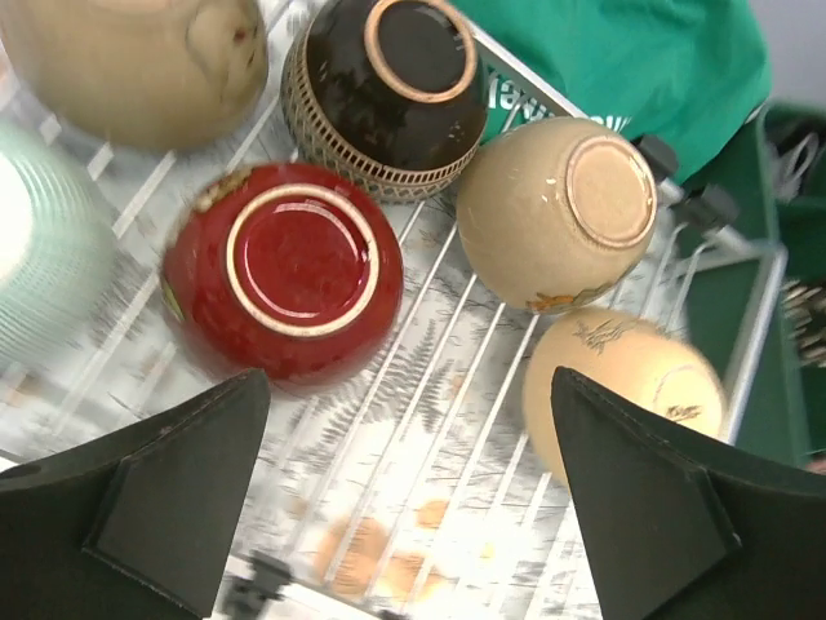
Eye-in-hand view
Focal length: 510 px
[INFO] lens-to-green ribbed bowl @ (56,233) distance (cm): 19.2
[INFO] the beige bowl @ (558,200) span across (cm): 10.3
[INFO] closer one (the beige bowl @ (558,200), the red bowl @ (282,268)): red bowl
